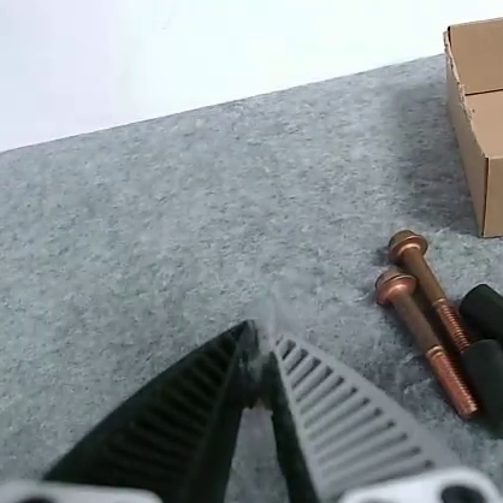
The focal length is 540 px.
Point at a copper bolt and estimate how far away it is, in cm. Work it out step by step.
Pixel: (395, 286)
Opposite edges: (383, 272), (474, 398)
Apparent span = sqrt((474 - 383)**2 + (398 - 272)**2) = 155 px
Physical span ~ 6.7 cm
Depth = focal length * physical span / apparent span = 540 * 6.7 / 155 = 23.3 cm
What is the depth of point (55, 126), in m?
0.451
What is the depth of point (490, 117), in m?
0.350
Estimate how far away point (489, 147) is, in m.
0.326
